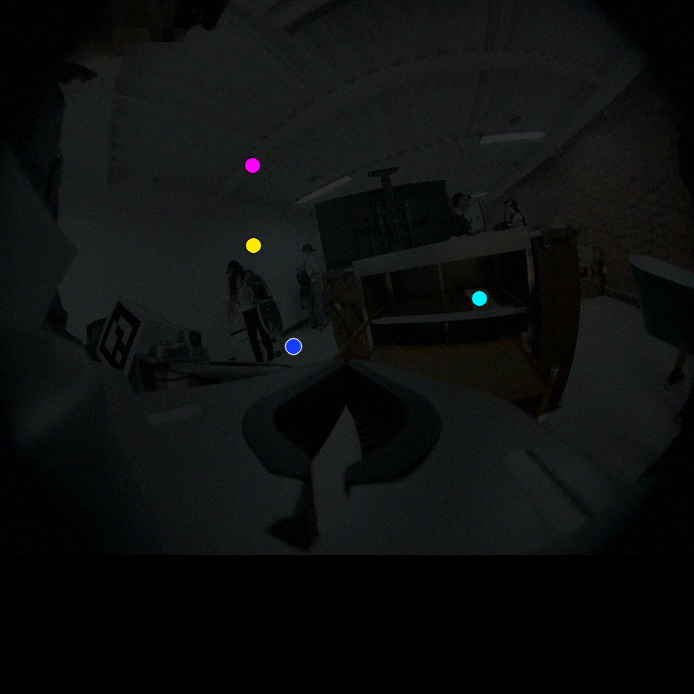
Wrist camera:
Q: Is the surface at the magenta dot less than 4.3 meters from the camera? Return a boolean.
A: True
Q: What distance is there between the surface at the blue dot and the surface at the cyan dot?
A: The 3D distance between the surface at the blue dot and the surface at the cyan dot comes to 2.5 meters.
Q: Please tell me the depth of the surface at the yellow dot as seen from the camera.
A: The photo places the surface at the yellow dot at a depth of 2.6 meters.
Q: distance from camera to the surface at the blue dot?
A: The estimated depth of the surface at the blue dot from the camera is 2.4 meters.
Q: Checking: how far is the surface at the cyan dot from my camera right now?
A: The estimated depth of the surface at the cyan dot from the camera is 0.6 meters.
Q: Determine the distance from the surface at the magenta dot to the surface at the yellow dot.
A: The real-world distance between the surface at the magenta dot and the surface at the yellow dot is approximately 1.3 meters.
